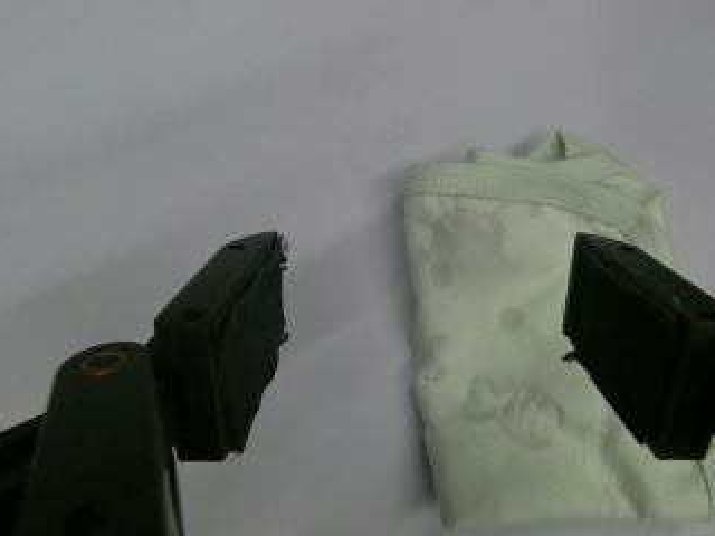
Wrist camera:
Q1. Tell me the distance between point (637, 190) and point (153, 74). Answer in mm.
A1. ~180 mm

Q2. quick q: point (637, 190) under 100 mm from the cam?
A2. no

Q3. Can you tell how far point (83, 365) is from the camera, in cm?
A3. Close to 6.9 cm.

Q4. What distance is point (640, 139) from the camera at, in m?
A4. Around 0.222 m.

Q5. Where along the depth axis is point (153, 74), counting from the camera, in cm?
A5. Close to 16.8 cm.

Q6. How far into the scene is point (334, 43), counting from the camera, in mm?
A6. 189 mm.

